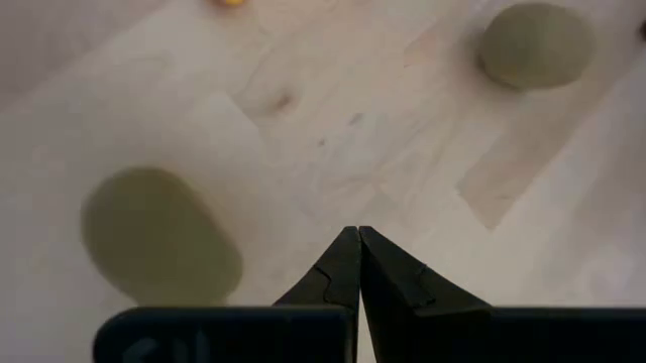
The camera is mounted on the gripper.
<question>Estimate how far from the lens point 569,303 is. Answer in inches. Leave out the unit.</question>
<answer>10.4</answer>
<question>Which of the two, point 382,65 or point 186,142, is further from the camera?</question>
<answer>point 382,65</answer>
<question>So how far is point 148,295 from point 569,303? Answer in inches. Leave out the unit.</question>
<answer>12.1</answer>
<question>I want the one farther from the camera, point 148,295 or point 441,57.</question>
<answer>point 441,57</answer>
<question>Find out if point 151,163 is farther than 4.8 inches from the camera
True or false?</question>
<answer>True.</answer>
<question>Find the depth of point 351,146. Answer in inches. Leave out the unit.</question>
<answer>7.8</answer>
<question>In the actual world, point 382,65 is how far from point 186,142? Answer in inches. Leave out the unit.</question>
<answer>4.9</answer>
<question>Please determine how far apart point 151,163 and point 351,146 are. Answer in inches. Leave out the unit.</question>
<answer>4.3</answer>
